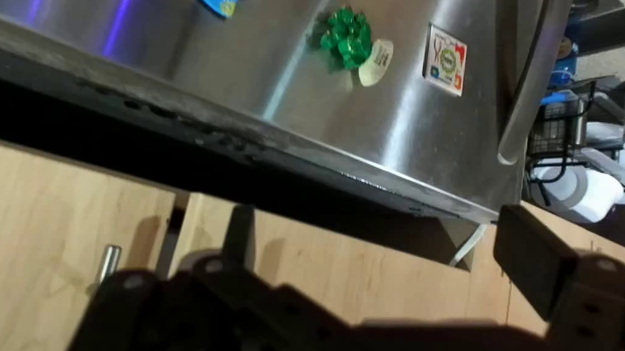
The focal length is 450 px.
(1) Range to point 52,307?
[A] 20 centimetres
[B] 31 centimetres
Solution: B
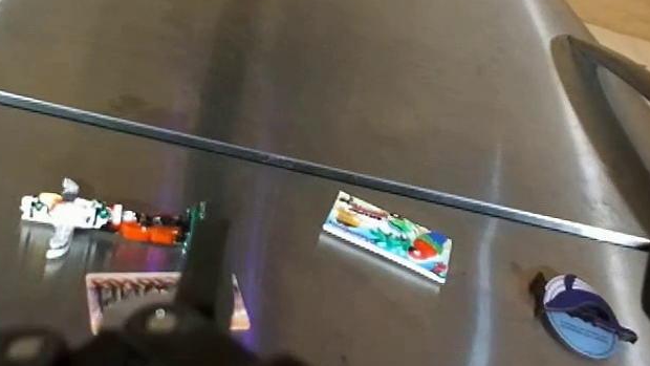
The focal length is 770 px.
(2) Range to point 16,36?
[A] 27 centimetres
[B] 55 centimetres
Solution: B
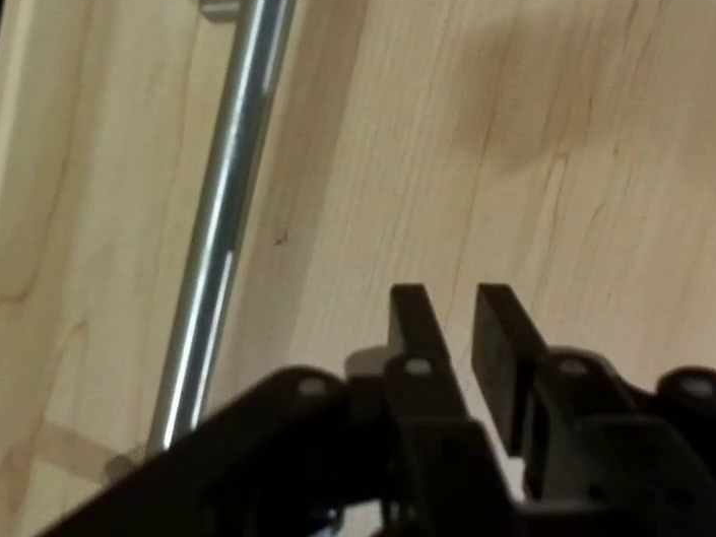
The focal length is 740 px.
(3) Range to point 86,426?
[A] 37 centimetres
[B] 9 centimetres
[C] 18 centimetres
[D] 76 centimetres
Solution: C
